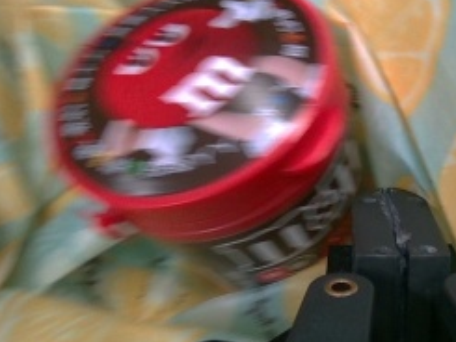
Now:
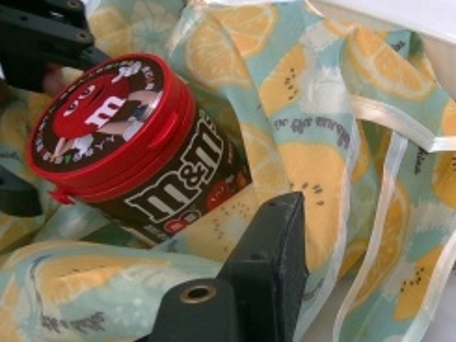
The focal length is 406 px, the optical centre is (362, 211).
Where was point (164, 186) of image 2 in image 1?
[287, 228]
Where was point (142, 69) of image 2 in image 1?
[278, 14]
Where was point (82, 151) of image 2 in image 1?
[170, 159]
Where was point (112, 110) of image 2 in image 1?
[224, 86]
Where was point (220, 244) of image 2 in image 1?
hidden
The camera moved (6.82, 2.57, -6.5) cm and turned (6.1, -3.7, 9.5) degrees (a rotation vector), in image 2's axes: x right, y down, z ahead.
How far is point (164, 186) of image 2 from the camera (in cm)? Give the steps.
Match in image 1: (287, 228)
Lens distortion: small
With the camera's turn undone = (287, 228) rotated by (-6.1, 3.7, -9.5) degrees = (320, 281)
Shift in x = 320 - 164 = 156 px
Pixels from centre = 320 - 362 = -42 px
Depth = (focal length * move right - pixels from centre * move ahead) / shift = (406 * 6.82 - (-42) * (-6.5)) / 156 = (2768.92 - 273) / 156 = 2495.92 / 156 = 16.0 cm
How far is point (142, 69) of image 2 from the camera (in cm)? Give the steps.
Match in image 1: (278, 14)
Lens distortion: small
With the camera's turn undone = (278, 14) rotated by (-6.1, 3.7, -9.5) degrees = (282, 80)
Shift in x = 282 - 142 = 140 px
Pixels from centre = 282 - 362 = -80 px
Depth = (focal length * move right - pixels from centre * move ahead) / shift = (406 * 6.82 - (-80) * (-6.5)) / 140 = (2768.92 - 520) / 140 = 2248.92 / 140 = 16.1 cm
